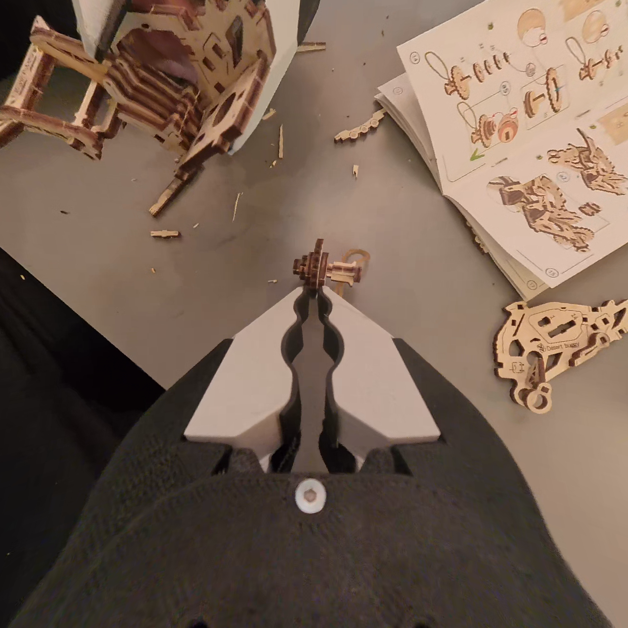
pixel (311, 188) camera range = 7.2 inches
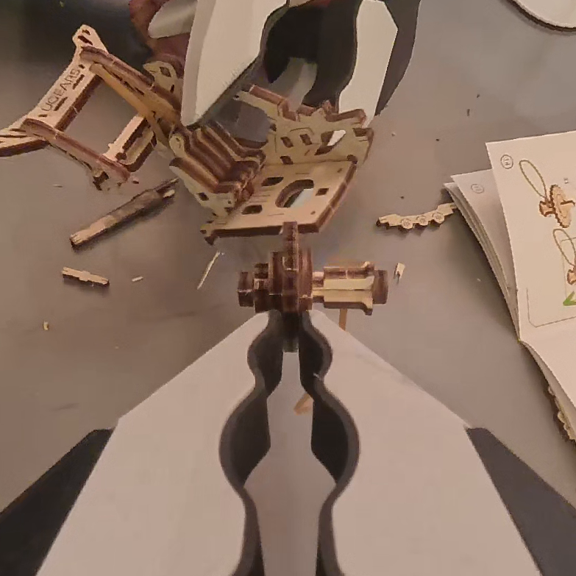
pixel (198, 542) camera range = 2.8 inches
